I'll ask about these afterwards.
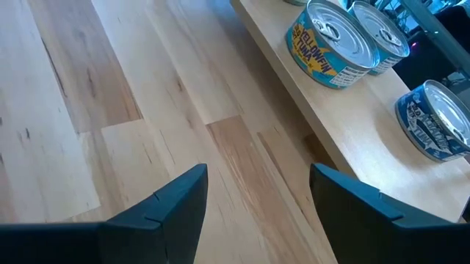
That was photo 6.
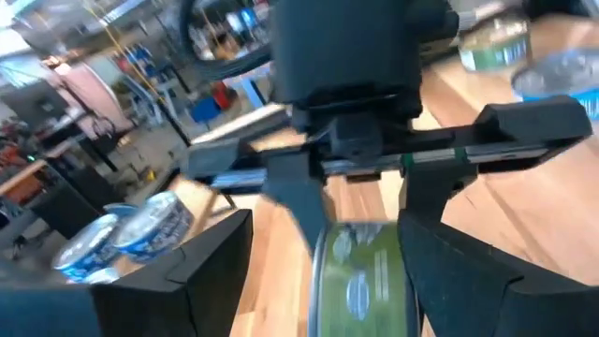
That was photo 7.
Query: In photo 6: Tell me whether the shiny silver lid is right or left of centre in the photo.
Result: right
